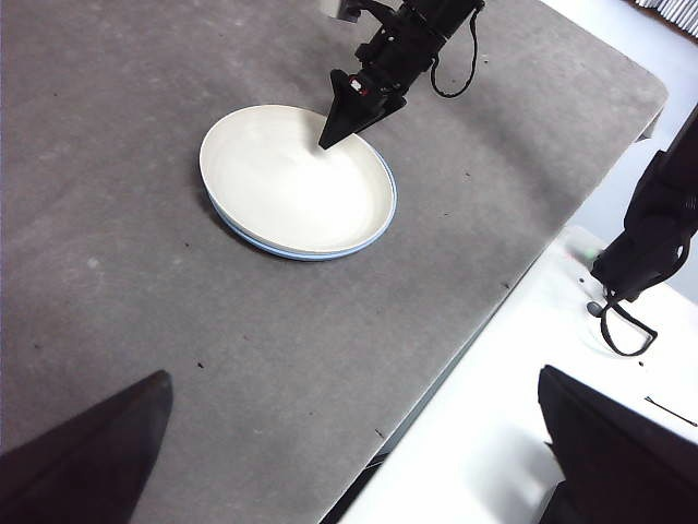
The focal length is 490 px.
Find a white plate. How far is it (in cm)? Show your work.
Pixel: (311, 202)
Edge pixels: (208, 135), (381, 232)
Span in the image = √((381 − 208)² + (232 − 135)²) = 198 px
True span ≈ 20.3 cm
Distance = focal length × true span ÷ span in the image = 490 × 20.3 ÷ 198 = 50.2 cm
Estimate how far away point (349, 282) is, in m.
0.491
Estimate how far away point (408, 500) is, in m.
0.389
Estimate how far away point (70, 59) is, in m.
0.571
